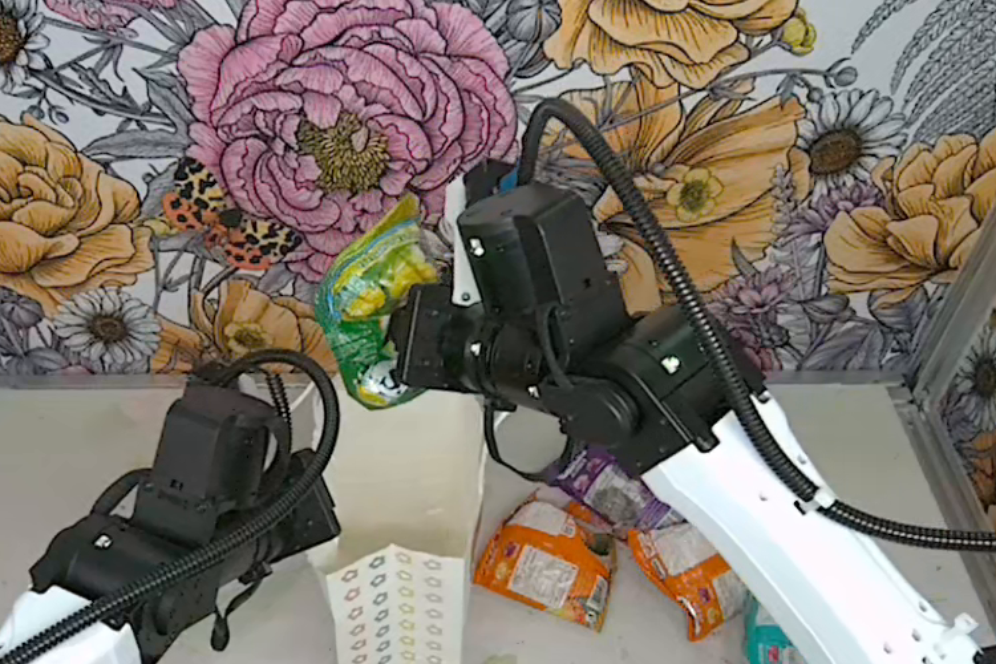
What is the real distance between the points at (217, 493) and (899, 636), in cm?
37.3
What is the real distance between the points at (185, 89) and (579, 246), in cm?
61.4
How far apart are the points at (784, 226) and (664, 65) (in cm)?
24.9
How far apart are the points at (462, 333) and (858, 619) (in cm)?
27.6
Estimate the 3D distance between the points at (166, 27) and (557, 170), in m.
0.411
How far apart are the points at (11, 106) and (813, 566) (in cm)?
87.6
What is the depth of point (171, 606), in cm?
54.3
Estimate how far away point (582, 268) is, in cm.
52.5
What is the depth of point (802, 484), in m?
0.498
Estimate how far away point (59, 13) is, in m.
0.930
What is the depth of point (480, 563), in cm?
103.5
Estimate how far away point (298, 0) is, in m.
0.923
